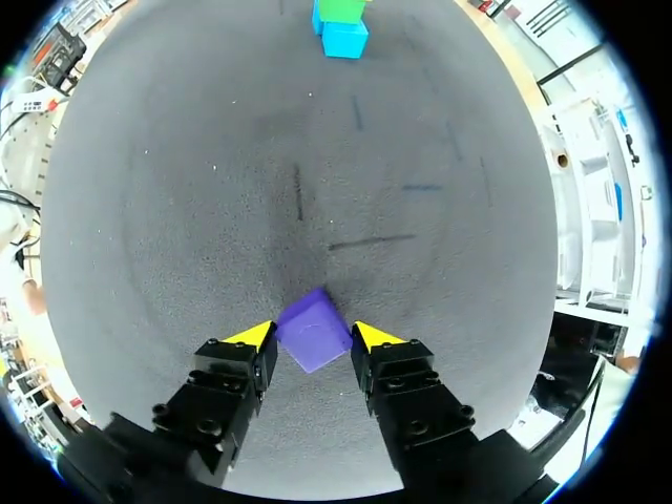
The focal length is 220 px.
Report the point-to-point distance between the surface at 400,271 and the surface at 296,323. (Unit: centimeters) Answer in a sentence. I'd say 7.7 cm.
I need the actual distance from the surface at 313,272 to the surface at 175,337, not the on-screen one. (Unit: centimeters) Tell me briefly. Best guess: 11.1 cm.
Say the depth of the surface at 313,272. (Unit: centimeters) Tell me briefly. 13.3 cm, roughly.
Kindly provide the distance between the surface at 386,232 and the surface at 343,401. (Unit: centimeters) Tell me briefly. Approximately 12.8 cm.
